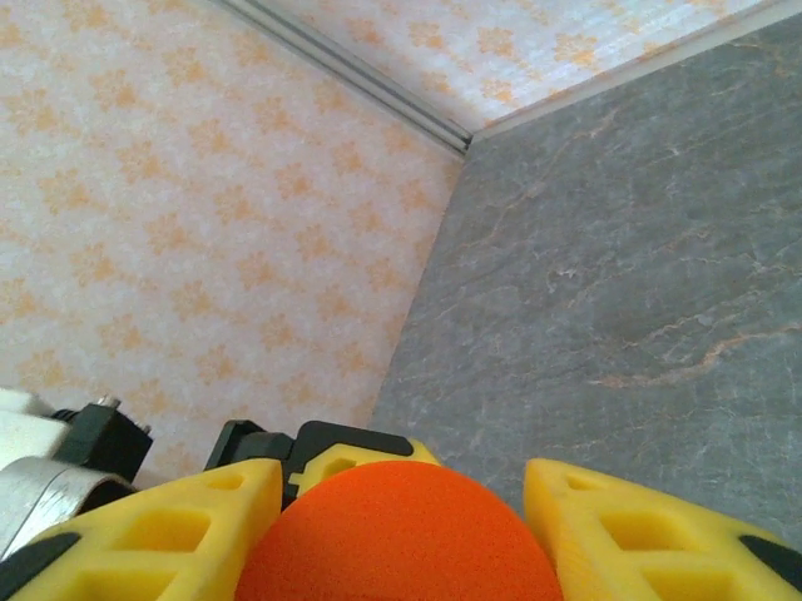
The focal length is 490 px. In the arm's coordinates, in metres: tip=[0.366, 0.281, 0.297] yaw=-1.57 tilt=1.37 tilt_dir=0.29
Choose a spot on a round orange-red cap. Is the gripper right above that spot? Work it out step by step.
Round orange-red cap: pixel (389, 531)
Where the gripper would land: right of the image
Error right in the image ≈ 0.011 m (measured in the arm's xy plane; from this camera angle, the point appears left of the landing spot)
Error up in the image ≈ -0.015 m
Image right, in the arm's axes = (cos(yaw), sin(yaw)) = (cos(-1.57), sin(-1.57)) = (0.001, -1.000)
Image up, in the arm's axes = (-sin(yaw), cos(yaw)) = (1.000, 0.001)
Move = error right × image right + error up × image up = 0.011 × (0.001, -1.000) + (-0.015) × (1.000, 0.001) = (-0.015, -0.011) m
Goal = tip + move = (0.366, 0.281) + (-0.015, -0.011) = (0.351, 0.270) m
Distance to move = √((-0.015)² + (-0.011)²) = 0.019 m
Lined up (within 0.02 m)? 0.019 < 0.02, so yes
